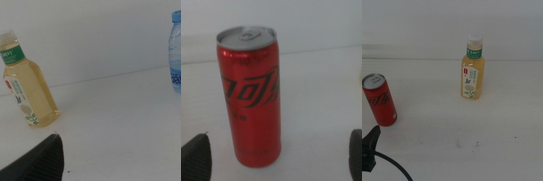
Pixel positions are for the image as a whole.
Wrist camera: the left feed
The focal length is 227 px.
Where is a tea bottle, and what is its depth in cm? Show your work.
Pixel: (27, 82)
Edges: (0, 35), (49, 124)
Size in pixels = √((49 - 0)² + (124 - 35)²) = 102 px
True size ≈ 20.1 cm
Distance = focal length · true size / size in pixels = 227 · 20.1 / 102 = 44.7 cm
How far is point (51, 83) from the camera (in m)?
0.674
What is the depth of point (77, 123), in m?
0.469
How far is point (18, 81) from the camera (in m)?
0.437
